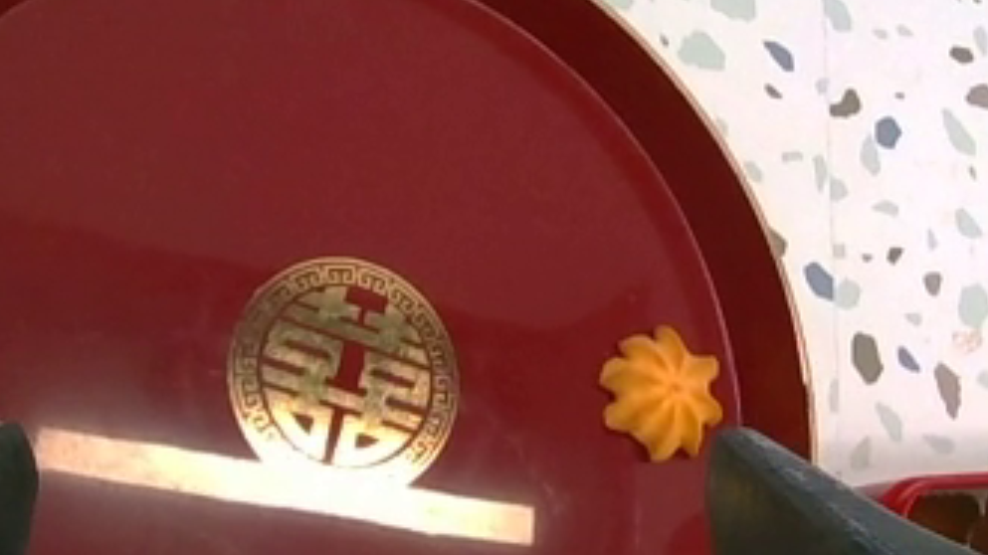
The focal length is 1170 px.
I want to know the distance between the gripper fingertips and the gold emblem at (341, 374). Round it. I'd put it at 19 cm.
Which way should the end effector shift to line up with the dark red plate at (249, 183), left or right? From what I can see, left.
Does aligning the hand with the flower-shaped cookie at (667, 407) involve moving right? Yes.
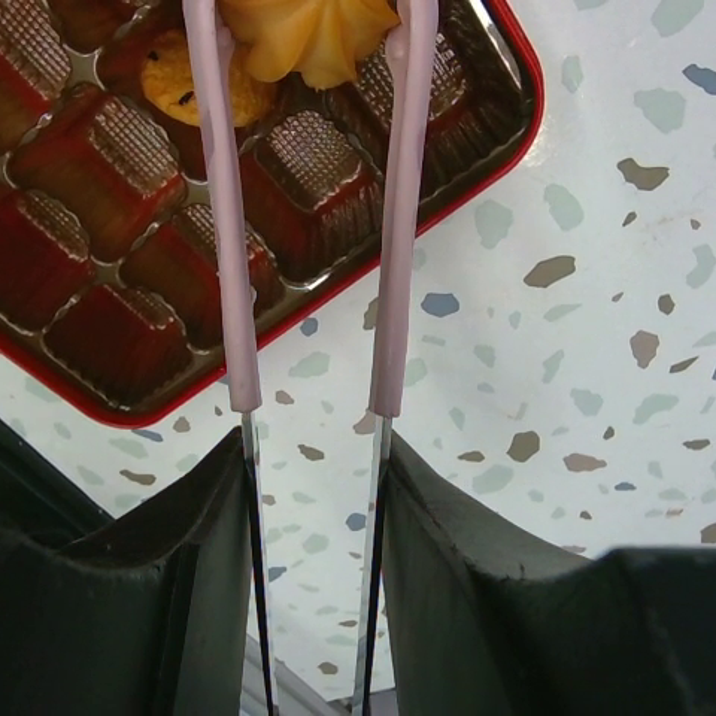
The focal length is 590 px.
I want to know the distance between the gripper fingertips and the round cookie at (166, 73). Round it. I'd put it at 11 cm.
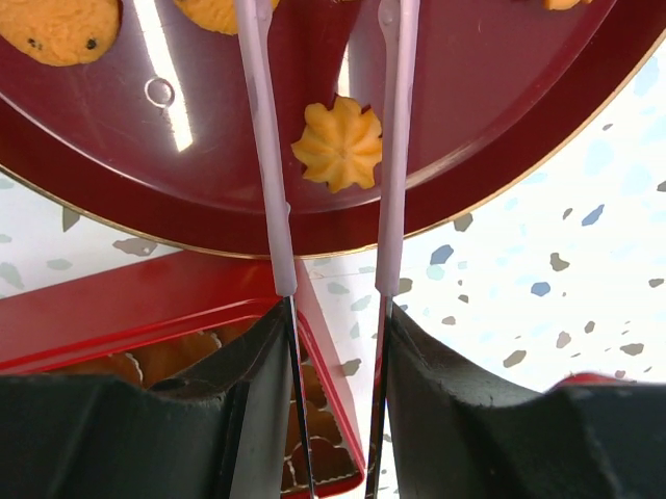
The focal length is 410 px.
I want to know the distance between the gripper fingertips and the red box at (181, 293). Round it. I'd put it at 8 cm.
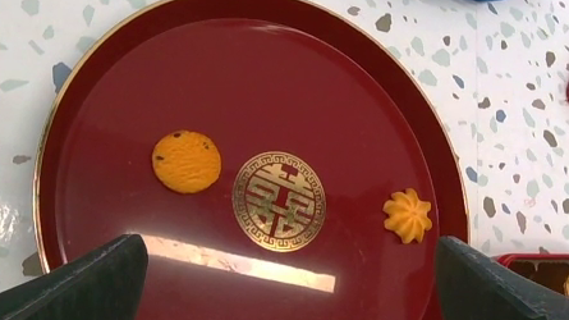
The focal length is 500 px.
I want to know the distance between the gripper fingertips and the gold emblem at (278, 195). Round it. I'd put it at 20 cm.
